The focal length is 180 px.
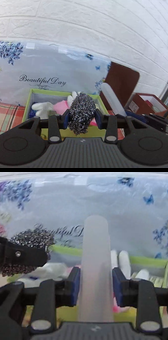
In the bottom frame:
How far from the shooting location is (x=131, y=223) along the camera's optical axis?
1.131ft

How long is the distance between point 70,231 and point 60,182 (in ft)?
0.36

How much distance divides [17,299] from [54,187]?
1.135ft

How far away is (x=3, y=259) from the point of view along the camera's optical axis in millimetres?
119

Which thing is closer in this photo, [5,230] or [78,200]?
[78,200]

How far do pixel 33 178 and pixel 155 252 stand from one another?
1.076 feet

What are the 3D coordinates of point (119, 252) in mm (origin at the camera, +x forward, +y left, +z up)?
(384, -75, 7)

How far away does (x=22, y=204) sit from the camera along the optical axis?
43.8 centimetres

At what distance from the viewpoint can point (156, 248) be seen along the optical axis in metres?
0.34

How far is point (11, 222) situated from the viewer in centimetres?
48.4

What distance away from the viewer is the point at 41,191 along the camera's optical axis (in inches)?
15.66

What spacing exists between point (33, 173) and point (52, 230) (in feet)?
0.49

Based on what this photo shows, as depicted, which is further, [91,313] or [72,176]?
[72,176]

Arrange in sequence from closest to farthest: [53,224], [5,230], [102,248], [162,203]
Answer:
[102,248] < [162,203] < [53,224] < [5,230]

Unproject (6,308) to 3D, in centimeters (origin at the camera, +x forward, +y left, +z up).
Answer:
(6.9, 3.1, -2.2)

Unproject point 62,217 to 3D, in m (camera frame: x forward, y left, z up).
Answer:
(0.405, 0.049, 0.084)

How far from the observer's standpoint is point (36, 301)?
0.08 m

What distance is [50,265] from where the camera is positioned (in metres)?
0.38

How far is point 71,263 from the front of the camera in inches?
17.51

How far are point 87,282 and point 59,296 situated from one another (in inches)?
1.73

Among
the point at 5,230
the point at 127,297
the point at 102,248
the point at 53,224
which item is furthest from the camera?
the point at 5,230

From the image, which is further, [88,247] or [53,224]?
[53,224]

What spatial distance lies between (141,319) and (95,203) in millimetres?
319
